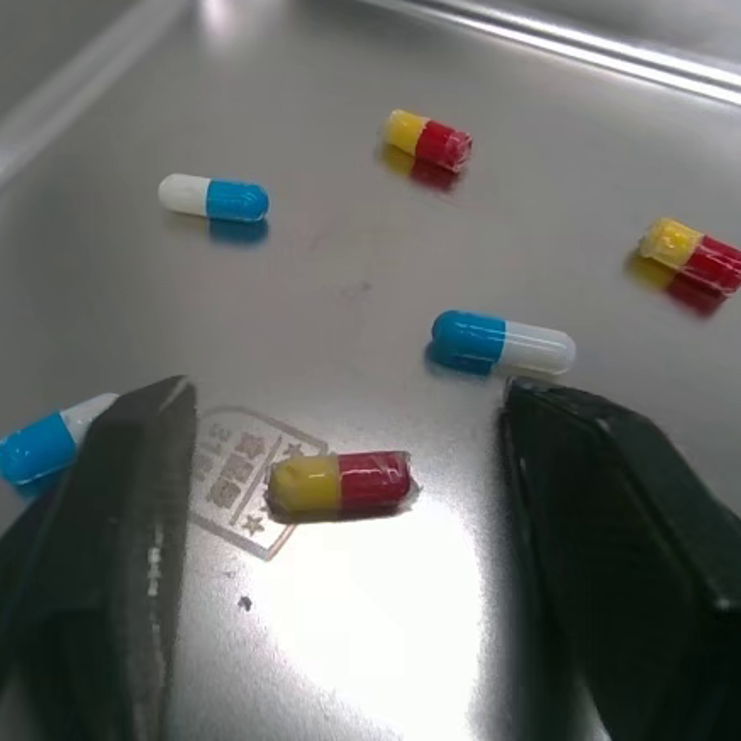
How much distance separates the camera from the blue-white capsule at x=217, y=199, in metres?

0.121 m.

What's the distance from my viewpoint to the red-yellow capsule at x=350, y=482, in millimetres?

92 mm.

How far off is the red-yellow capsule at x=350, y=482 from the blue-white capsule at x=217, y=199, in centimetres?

5.7 cm.

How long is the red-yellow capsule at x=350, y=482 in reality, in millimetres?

20 mm.

